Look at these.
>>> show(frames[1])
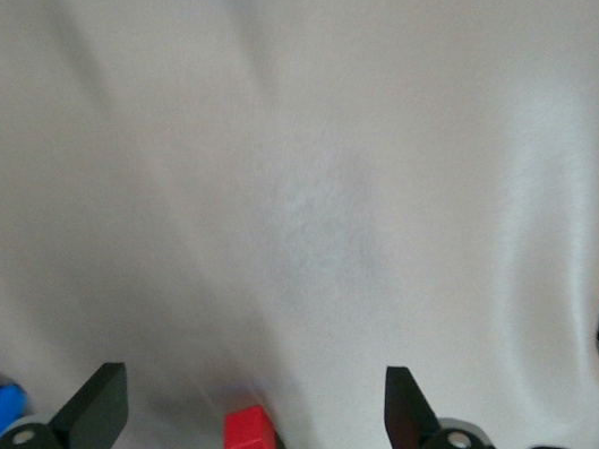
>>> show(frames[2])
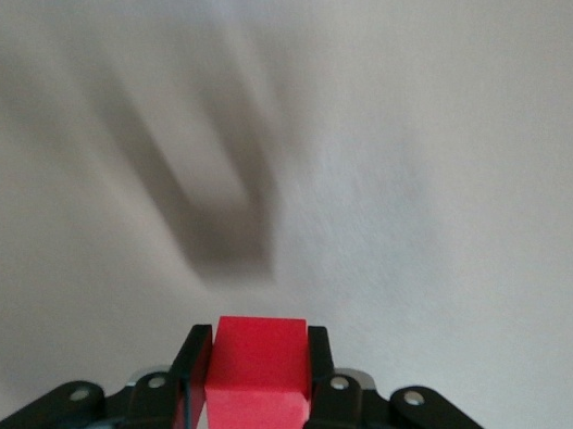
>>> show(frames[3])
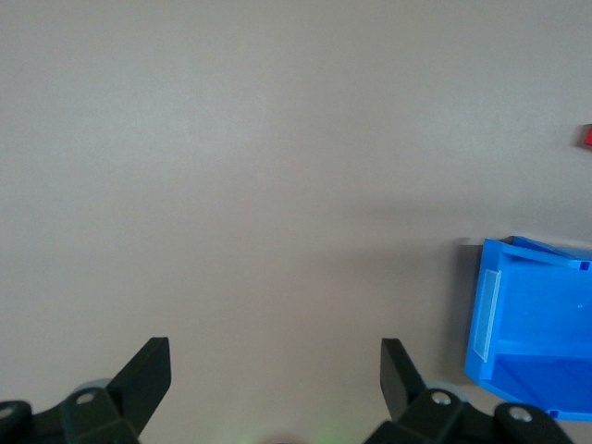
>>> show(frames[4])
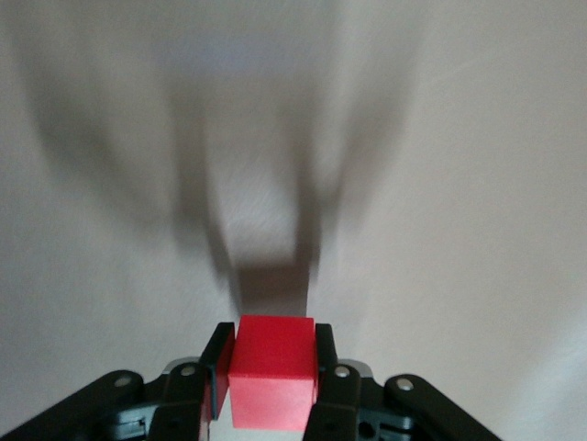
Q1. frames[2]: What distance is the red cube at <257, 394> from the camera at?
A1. 13.8 cm

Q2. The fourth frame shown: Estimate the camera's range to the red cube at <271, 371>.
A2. 13.8 cm

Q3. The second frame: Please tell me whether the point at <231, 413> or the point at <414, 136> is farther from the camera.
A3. the point at <414, 136>

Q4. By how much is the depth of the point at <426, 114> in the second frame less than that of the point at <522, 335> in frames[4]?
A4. 4.1 cm

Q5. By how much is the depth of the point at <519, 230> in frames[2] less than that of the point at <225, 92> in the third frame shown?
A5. 38.5 cm

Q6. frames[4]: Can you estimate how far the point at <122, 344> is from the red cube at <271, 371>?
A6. 9.9 cm

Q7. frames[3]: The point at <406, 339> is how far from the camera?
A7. 64.8 cm

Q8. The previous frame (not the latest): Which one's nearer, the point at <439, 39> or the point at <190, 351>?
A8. the point at <439, 39>

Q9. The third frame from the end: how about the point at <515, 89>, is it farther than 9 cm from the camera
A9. yes

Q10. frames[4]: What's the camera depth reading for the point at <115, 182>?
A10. 14.2 cm

